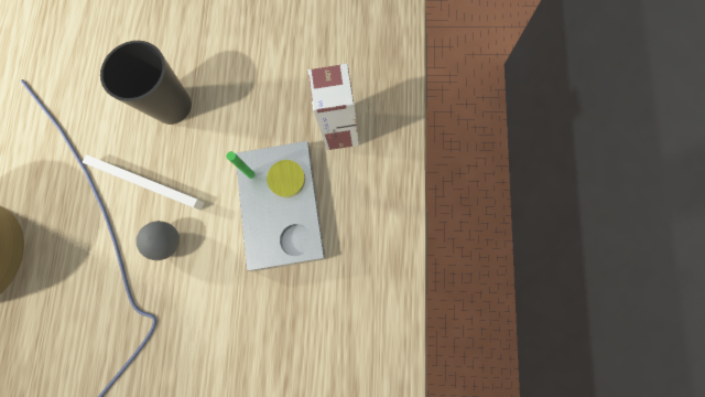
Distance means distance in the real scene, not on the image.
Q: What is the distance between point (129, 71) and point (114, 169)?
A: 11.1 cm
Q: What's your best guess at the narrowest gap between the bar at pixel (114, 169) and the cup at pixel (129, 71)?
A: 6.7 cm
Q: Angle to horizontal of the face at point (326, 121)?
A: 90°
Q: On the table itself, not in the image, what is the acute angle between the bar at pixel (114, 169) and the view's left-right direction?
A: 22°
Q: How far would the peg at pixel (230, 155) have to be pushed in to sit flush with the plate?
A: 6.6 cm
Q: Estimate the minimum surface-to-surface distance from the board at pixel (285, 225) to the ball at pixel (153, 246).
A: 7.0 cm
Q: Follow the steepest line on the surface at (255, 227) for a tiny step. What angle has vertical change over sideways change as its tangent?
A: 0°
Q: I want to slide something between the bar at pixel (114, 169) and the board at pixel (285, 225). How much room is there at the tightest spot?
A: 4.7 cm
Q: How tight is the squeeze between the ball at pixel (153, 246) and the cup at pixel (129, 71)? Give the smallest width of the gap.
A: 11.8 cm
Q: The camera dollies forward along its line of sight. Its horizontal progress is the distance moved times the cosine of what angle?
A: 77°
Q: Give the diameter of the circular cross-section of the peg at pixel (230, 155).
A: 0.9 cm
